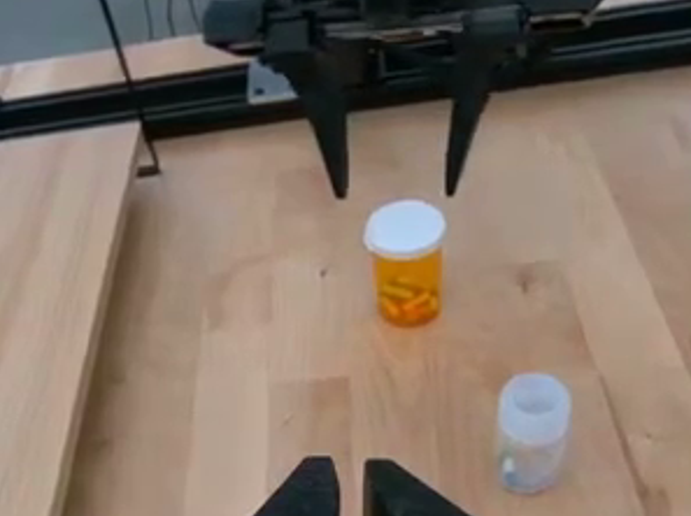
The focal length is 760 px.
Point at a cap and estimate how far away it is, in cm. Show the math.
Location: (405, 224)
Edge pixels: (366, 230), (443, 230)
Size in pixels = 443 - 366 = 77 px
Real size ~ 4.3 cm
Depth = focal length * real size / size in pixels = 760 * 4.3 / 77 = 42.4 cm
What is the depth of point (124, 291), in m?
0.53
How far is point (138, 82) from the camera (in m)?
0.68
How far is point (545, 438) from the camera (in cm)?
34.3
